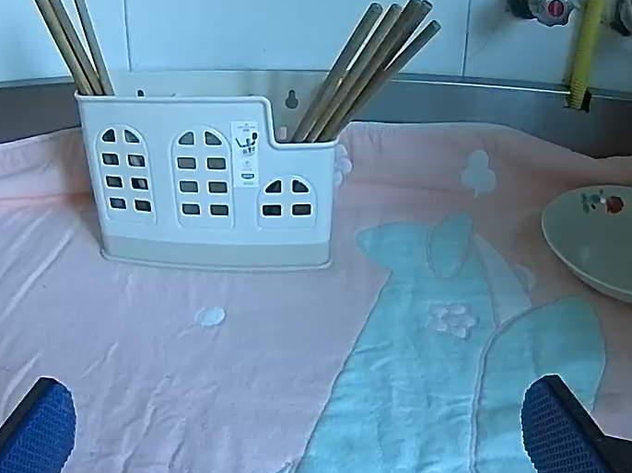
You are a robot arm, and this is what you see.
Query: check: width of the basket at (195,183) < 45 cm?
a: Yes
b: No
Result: a
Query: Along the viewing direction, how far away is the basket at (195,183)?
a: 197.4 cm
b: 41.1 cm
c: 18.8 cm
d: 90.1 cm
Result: b
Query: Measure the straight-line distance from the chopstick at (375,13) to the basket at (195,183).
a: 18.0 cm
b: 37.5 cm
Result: a
